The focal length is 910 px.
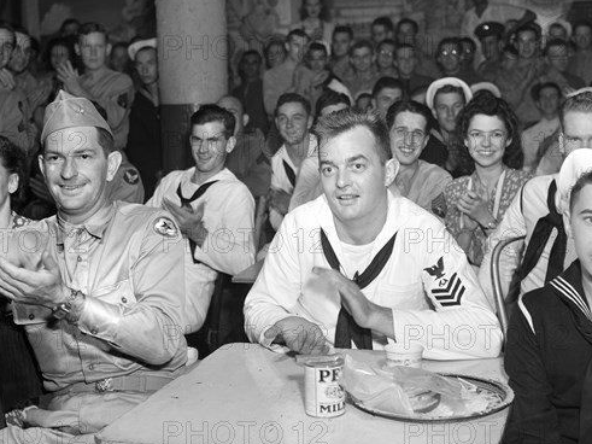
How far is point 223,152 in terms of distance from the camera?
4.86 m

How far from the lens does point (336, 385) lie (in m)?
2.04

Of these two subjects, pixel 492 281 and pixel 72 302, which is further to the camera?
pixel 492 281

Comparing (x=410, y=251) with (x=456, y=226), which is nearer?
(x=410, y=251)

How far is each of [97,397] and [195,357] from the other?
0.42 meters

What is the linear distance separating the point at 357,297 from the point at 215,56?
4.17m

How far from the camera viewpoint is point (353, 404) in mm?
2111

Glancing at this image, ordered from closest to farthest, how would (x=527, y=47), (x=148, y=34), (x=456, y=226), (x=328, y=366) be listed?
1. (x=328, y=366)
2. (x=456, y=226)
3. (x=527, y=47)
4. (x=148, y=34)

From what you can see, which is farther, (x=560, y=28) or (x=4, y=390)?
(x=560, y=28)

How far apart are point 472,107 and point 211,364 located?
2.47 meters

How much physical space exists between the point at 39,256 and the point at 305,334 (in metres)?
0.77

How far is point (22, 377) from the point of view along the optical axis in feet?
8.98

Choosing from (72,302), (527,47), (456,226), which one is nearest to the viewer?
(72,302)

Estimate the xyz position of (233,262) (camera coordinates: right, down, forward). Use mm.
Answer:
(-297, 191, 4309)

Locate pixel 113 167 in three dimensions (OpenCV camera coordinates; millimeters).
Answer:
(-601, -181, 2991)

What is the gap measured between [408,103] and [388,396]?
119 inches

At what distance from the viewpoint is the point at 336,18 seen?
1060 centimetres

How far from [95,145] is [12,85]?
12.3ft

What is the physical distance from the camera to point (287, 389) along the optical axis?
2.26 metres

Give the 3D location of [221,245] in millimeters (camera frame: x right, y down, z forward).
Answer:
(-357, 112, 4345)

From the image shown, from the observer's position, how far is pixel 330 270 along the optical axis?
2.55 metres

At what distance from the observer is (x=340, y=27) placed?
891cm

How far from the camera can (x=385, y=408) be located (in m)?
2.05
